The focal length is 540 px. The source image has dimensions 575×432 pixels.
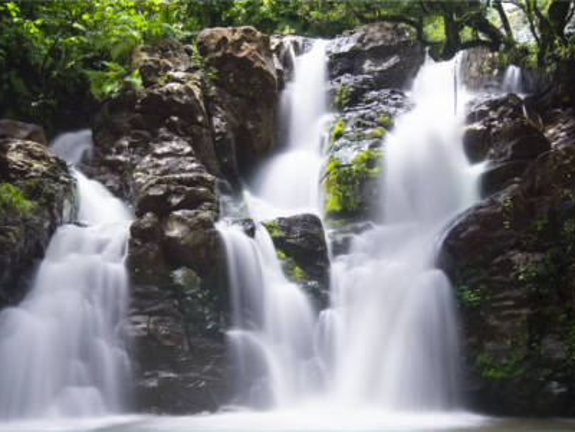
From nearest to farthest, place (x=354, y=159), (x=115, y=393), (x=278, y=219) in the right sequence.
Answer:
1. (x=115, y=393)
2. (x=278, y=219)
3. (x=354, y=159)

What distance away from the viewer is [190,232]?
799 centimetres

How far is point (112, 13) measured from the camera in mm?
11956

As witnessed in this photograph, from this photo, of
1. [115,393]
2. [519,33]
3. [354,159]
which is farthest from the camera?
[519,33]

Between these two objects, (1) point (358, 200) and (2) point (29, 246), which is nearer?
(2) point (29, 246)

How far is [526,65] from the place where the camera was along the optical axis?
12.5 metres

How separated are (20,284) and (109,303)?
133 centimetres

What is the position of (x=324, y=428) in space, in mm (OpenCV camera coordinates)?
(412, 2377, 6090)

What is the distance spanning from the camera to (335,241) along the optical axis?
986 cm

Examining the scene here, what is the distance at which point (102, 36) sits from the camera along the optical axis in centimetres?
1175

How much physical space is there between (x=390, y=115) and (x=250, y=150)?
132 inches

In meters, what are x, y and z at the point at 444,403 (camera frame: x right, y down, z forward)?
(2.20, 2.62, 7.56)

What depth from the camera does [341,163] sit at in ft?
37.2

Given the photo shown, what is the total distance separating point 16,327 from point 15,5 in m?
7.55

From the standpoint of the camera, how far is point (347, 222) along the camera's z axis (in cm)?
1050

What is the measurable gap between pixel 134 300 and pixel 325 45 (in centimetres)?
1044

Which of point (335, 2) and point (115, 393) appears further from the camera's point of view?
point (335, 2)

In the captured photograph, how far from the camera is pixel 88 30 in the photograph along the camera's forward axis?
38.9 feet

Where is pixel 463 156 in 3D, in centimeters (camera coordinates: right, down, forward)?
(362, -122, 1113)

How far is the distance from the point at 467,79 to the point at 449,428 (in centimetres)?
956

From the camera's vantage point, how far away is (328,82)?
47.3ft

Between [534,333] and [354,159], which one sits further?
[354,159]

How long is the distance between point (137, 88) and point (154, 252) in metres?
4.93
